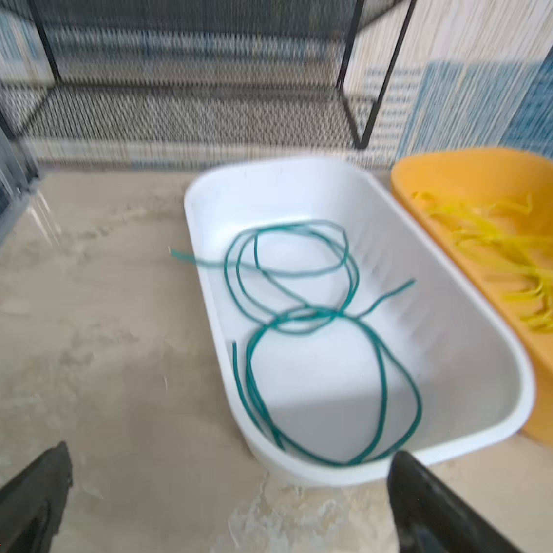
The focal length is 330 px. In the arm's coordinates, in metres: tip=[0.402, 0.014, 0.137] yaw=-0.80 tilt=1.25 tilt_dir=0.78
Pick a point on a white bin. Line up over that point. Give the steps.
White bin: pixel (443, 332)
Where the gripper would land: (227, 547)
Gap right in the image ≈ 0.145 m
Gap up in the image ≈ 0.102 m
Image right, in the arm's axes = (cos(yaw), sin(yaw)) = (cos(-0.80), sin(-0.80)) = (0.697, -0.717)
Image up, in the arm's axes = (-sin(yaw), cos(yaw)) = (0.717, 0.697)
Move = gap right × image right + gap up × image up = 0.145 × (0.697, -0.717) + 0.102 × (0.717, 0.697) = (0.174, -0.033) m
Target = tip + move = (0.402, 0.014) + (0.174, -0.033) = (0.576, -0.019) m
Length of the move = √(0.174² + (-0.033)²) = 0.177 m
Lined up before moving (within 0.02 m)? 0.177 ≥ 0.02, so no
